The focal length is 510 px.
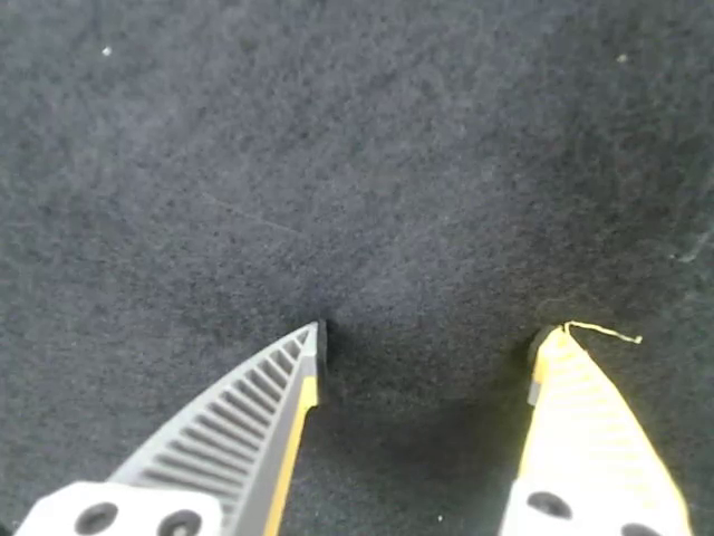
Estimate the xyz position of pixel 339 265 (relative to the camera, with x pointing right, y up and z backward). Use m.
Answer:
(-0.001, -0.001, -0.134)

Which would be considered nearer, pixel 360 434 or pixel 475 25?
pixel 475 25

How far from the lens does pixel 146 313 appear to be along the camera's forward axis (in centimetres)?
14.9

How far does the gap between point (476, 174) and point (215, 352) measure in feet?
0.29

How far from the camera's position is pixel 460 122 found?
116 mm

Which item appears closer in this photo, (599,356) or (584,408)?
(584,408)

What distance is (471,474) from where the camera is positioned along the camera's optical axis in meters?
0.15

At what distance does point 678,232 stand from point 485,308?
0.151ft

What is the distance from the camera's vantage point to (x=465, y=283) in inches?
4.98

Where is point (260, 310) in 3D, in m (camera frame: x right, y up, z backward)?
(-0.024, -0.014, -0.143)

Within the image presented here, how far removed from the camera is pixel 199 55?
0.12m

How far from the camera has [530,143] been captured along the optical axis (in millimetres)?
115

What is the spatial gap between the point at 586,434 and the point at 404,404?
65 mm

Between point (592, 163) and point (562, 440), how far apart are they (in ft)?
0.20

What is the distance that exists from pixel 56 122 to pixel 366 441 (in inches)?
4.85

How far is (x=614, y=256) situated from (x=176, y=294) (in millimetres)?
115

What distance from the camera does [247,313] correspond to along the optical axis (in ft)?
0.47

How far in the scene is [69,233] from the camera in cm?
14.1

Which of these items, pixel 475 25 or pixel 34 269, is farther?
pixel 34 269

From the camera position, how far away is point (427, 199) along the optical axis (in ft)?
0.41

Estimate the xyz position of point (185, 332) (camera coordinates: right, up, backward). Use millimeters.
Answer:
(-47, -21, -150)
